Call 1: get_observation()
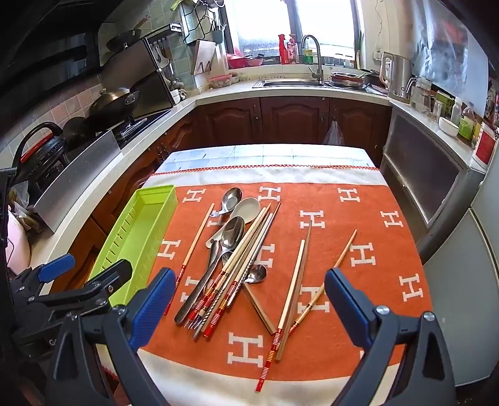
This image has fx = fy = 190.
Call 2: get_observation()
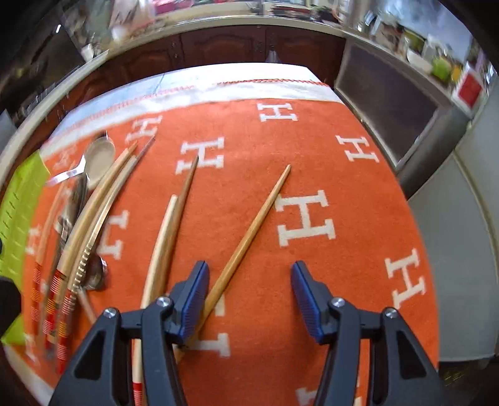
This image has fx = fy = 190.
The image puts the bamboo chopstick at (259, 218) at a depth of 14.1 centimetres.
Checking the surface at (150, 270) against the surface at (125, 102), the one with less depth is the surface at (150, 270).
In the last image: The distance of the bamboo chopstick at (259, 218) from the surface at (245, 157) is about 6.8 centimetres.
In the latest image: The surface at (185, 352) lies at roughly 9.7 centimetres from the camera.
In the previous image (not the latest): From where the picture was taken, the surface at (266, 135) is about 99.0 centimetres away.
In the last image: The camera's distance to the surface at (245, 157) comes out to 17.4 centimetres.
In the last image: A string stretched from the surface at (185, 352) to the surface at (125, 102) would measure 38.7 centimetres.
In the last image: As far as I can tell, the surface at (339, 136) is 19.6 centimetres from the camera.
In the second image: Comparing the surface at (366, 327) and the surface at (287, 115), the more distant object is the surface at (287, 115).
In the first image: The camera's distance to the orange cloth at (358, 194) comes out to 36.9 centimetres.
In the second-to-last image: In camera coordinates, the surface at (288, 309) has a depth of 23.2 centimetres.
